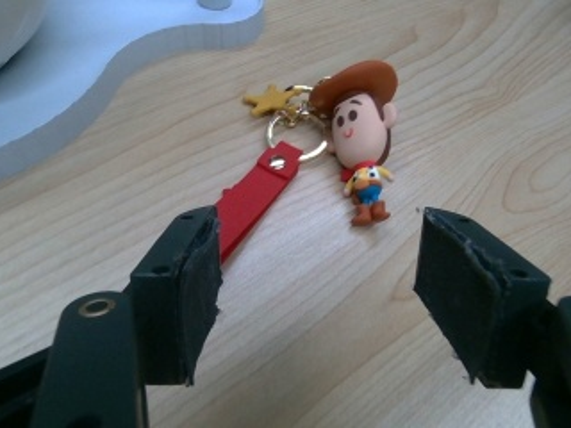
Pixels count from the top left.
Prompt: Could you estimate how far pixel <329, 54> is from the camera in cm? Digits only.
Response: 23.2

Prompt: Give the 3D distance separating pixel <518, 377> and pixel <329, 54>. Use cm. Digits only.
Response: 20.4

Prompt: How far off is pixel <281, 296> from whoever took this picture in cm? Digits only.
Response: 14.3

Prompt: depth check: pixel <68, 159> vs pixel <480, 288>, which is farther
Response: pixel <68, 159>

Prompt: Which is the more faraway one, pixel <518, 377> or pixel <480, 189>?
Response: pixel <480, 189>

